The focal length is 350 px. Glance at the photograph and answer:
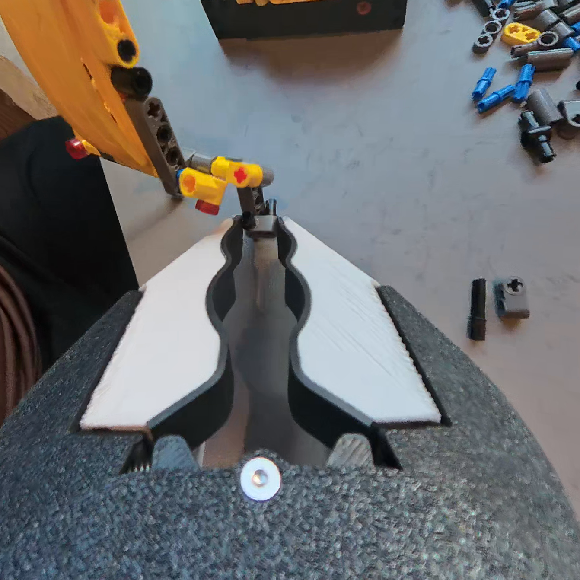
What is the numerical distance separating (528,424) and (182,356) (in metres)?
0.124

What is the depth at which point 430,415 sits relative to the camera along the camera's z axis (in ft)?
0.229

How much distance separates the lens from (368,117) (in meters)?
0.165

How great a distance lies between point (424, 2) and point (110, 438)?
0.229 metres

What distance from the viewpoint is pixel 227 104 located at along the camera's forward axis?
0.180 meters

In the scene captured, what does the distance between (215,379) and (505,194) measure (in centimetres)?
14.1

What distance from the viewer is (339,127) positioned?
16.6 cm

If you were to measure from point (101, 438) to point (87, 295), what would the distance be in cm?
32.8

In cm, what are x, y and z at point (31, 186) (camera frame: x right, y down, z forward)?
(-26.4, -10.6, 32.5)

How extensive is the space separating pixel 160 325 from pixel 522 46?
18.9 cm

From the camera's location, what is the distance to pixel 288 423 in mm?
146

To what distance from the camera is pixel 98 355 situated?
7.5cm

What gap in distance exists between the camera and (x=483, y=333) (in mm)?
136

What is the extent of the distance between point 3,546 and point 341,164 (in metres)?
0.162

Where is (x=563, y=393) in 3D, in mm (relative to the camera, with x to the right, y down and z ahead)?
(93, 34, 133)

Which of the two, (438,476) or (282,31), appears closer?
(438,476)

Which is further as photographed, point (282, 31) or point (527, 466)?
point (282, 31)

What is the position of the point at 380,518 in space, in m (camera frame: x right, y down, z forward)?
(0.012, 0.031, 0.052)

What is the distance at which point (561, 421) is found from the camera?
0.431 ft

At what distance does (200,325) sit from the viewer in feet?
0.274
